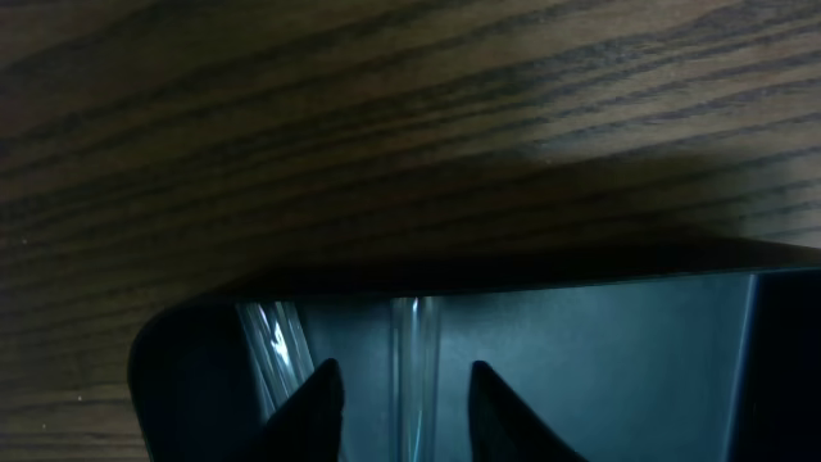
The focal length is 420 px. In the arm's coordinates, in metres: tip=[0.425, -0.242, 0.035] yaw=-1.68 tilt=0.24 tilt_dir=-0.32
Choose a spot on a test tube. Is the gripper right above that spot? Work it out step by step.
Test tube: at (413, 326)
Spot straight below the gripper: (403, 314)
Gap right in the image ≈ 0.004 m
Gap up in the image ≈ -0.005 m
Image right, in the arm's axes = (cos(yaw), sin(yaw)) = (cos(-1.68), sin(-1.68)) = (-0.109, -0.994)
Image up, in the arm's axes = (-sin(yaw), cos(yaw)) = (0.994, -0.109)
Move = gap right * image right + gap up * image up = 0.004 * (-0.109, -0.994) + (-0.005) * (0.994, -0.109) = (-0.005, -0.003) m
Goal = tip + move = (0.425, -0.242) + (-0.005, -0.003) = (0.420, -0.245) m
Distance to move = sqrt((-0.005)^2 + (-0.003)^2) = 0.006 m
Lined up (within 0.02 m)? 0.006 < 0.02, so yes
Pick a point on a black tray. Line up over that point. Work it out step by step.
Black tray: at (616, 347)
Spot straight below the gripper: (403, 314)
Gap right in the image ≈ 0.071 m
Gap up in the image ≈ -0.012 m
Image right, in the arm's axes = (cos(yaw), sin(yaw)) = (cos(-1.68), sin(-1.68)) = (-0.109, -0.994)
Image up, in the arm's axes = (-sin(yaw), cos(yaw)) = (0.994, -0.109)
Move = gap right * image right + gap up * image up = 0.071 * (-0.109, -0.994) + (-0.012) * (0.994, -0.109) = (-0.020, -0.069) m
Goal = tip + move = (0.425, -0.242) + (-0.020, -0.069) = (0.405, -0.311) m
Distance to move = sqrt((-0.020)^2 + (-0.069)^2) = 0.072 m
Already lined up (within 0.02 m)? 0.072 >= 0.02, so no
